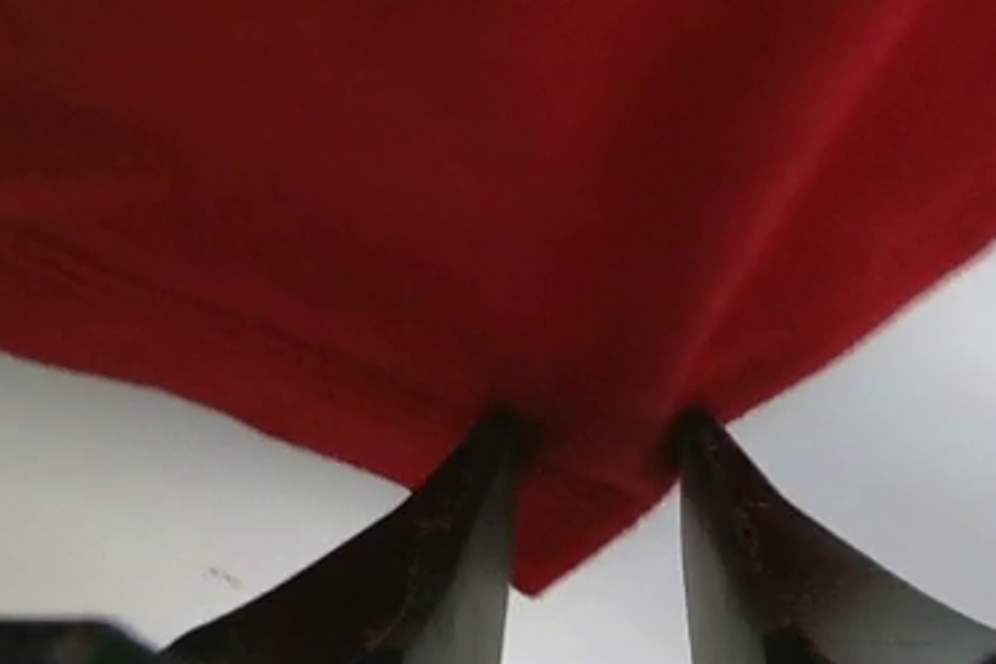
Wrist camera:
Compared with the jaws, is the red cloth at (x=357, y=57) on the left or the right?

Left.

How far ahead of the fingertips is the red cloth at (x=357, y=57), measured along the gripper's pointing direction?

0.3 inches.

